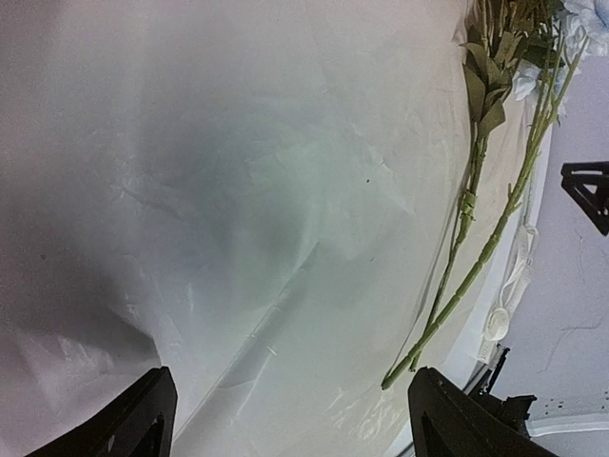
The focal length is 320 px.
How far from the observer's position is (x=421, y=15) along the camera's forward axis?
0.455 feet

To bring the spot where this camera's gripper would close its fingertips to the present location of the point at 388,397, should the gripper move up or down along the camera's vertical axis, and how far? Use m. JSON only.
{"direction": "down", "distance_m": 0.095}

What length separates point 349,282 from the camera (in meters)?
0.153

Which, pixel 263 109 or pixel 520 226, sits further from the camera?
pixel 520 226

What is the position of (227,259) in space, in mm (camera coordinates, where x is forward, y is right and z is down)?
(106, -23, 12)

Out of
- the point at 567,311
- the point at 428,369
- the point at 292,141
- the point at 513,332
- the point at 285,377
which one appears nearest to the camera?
the point at 428,369

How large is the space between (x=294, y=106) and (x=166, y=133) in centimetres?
4.5

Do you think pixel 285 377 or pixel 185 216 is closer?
pixel 185 216

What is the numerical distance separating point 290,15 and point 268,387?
0.153 m

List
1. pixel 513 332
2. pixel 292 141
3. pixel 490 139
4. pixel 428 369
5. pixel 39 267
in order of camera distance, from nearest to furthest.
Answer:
pixel 39 267 < pixel 428 369 < pixel 292 141 < pixel 490 139 < pixel 513 332

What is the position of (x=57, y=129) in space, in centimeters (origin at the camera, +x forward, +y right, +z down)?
(6.3, -5.9, -2.3)

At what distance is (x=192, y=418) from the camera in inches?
4.43

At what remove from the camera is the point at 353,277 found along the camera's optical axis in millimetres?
154

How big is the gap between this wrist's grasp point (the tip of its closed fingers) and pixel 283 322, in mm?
39

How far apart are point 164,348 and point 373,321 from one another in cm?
12.2

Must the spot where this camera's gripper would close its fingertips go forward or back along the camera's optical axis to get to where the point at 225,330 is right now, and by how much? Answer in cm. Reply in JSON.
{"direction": "forward", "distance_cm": 1.9}

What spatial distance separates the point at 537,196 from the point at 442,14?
502 millimetres

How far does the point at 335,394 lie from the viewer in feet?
0.584

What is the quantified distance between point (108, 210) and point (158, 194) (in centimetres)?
1.5

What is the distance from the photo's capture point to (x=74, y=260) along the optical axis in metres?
0.073

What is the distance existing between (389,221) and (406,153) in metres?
0.036

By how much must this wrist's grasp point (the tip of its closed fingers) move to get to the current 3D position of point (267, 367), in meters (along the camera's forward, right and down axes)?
(0.039, -0.013, 0.011)

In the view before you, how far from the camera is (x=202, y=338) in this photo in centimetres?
10.7

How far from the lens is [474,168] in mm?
216

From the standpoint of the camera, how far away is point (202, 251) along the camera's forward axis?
0.099 metres

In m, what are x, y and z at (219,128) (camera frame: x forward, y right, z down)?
(0.092, -0.023, -0.028)

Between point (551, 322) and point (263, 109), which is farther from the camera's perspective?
point (551, 322)
